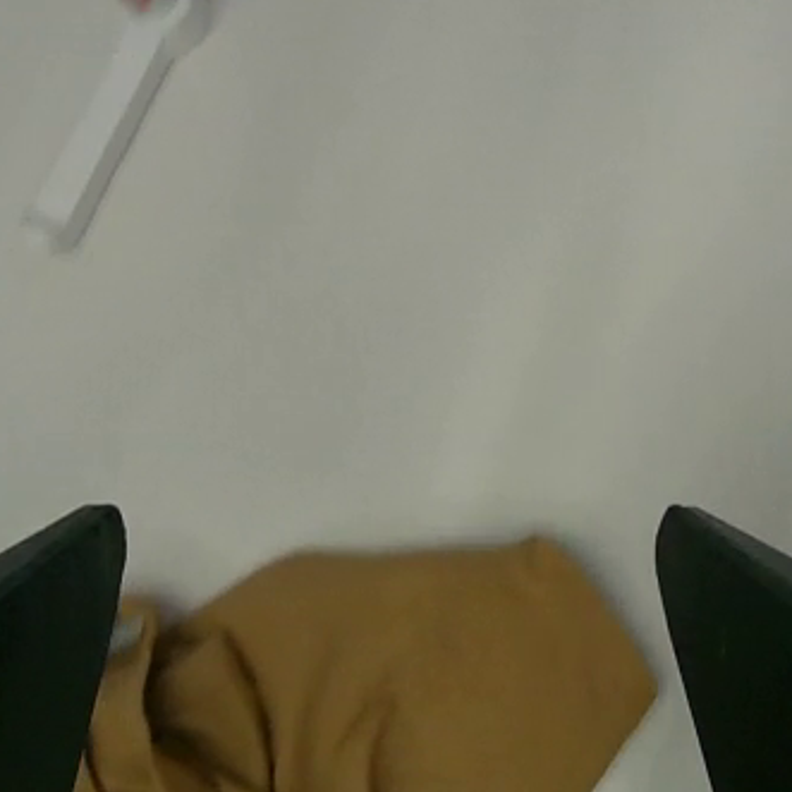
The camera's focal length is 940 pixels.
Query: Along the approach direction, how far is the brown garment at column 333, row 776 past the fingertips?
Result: Around 7.8 cm
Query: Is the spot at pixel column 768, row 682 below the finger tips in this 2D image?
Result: Yes
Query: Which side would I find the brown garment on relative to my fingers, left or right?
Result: Left
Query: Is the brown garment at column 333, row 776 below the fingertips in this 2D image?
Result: Yes
